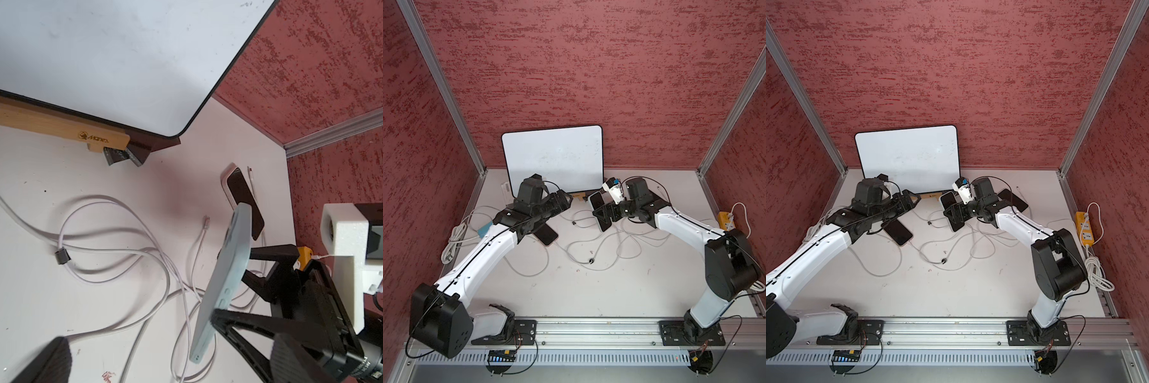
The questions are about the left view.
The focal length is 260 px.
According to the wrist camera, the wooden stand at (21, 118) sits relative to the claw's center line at two inches up.
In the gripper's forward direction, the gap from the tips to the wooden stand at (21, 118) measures seven inches.
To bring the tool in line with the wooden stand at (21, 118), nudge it left.
